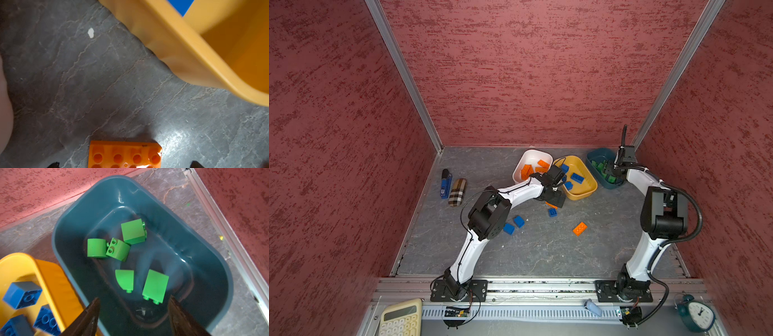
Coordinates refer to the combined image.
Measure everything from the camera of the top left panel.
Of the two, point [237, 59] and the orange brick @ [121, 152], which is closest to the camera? the orange brick @ [121, 152]
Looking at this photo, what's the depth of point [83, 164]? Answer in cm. 11.0 centimetres
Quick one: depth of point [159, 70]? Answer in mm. 125 millimetres
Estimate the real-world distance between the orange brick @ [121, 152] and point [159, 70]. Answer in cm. 7.6 centimetres
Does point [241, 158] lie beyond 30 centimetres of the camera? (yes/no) no
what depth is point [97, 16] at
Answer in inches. 4.5 inches
